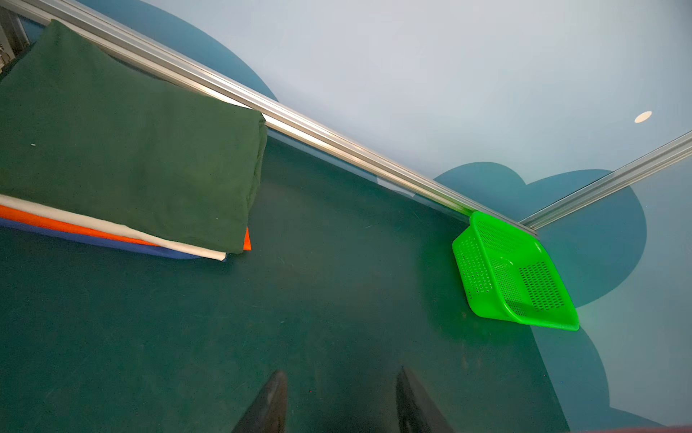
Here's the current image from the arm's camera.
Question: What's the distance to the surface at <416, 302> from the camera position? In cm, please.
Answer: 49.5 centimetres

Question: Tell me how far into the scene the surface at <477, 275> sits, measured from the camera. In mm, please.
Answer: 543 millimetres

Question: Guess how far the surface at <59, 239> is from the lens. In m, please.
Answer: 0.264 metres

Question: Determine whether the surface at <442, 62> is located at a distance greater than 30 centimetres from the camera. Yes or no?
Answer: Yes

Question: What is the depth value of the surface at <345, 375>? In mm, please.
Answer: 359 millimetres

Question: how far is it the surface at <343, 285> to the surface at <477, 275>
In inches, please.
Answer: 12.7 inches

